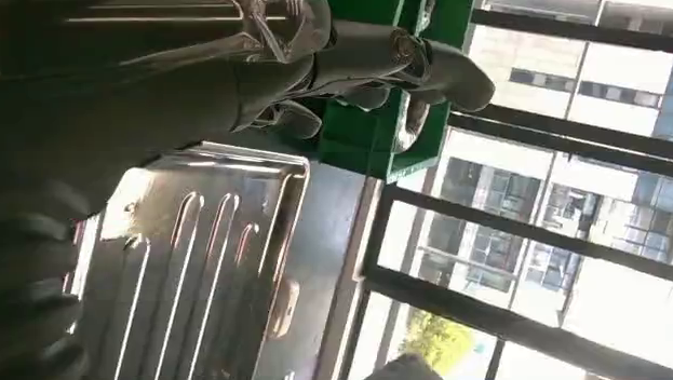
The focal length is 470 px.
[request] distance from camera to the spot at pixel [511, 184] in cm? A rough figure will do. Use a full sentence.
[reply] The spot at pixel [511, 184] has a depth from the camera of 275 centimeters.
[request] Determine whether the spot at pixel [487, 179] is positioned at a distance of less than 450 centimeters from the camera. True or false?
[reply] True
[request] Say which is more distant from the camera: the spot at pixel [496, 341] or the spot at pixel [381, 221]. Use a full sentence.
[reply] Of the spot at pixel [496, 341] and the spot at pixel [381, 221], the camera is farther from the spot at pixel [381, 221].
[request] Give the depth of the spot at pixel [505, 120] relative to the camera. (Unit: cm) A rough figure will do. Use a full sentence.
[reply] The spot at pixel [505, 120] sits 281 centimeters from the camera.
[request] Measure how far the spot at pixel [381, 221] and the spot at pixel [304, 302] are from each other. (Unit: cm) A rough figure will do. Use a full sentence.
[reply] The actual distance between the spot at pixel [381, 221] and the spot at pixel [304, 302] is close to 233 centimeters.
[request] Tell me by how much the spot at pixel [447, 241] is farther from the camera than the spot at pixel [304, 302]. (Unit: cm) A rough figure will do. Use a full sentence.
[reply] The spot at pixel [447, 241] sits deeper in the scene than the spot at pixel [304, 302], by 210 centimeters.
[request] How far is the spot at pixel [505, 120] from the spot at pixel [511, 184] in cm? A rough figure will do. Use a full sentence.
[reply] Between the spot at pixel [505, 120] and the spot at pixel [511, 184], the distance is 39 centimeters.
